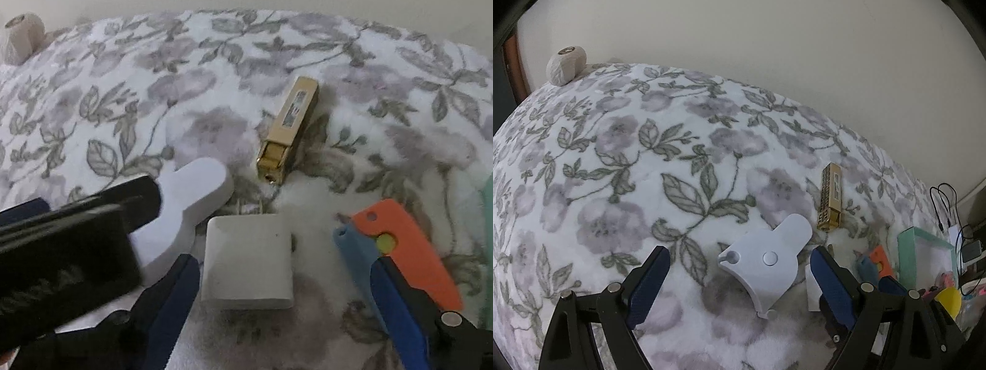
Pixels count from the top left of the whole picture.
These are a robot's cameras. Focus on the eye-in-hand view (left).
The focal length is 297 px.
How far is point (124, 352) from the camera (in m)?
0.062
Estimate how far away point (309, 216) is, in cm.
16.3
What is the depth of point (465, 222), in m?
0.150
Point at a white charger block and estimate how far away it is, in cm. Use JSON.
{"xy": [248, 269], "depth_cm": 12.5}
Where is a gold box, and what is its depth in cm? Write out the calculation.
Location: (289, 129)
Endpoints: (272, 123), (302, 134)
Span in the image = √((302 − 272)² + (134 − 123)²) = 32 px
True span ≈ 2.0 cm
Distance = focal length × true span ÷ span in the image = 297 × 2.0 ÷ 32 = 18.6 cm
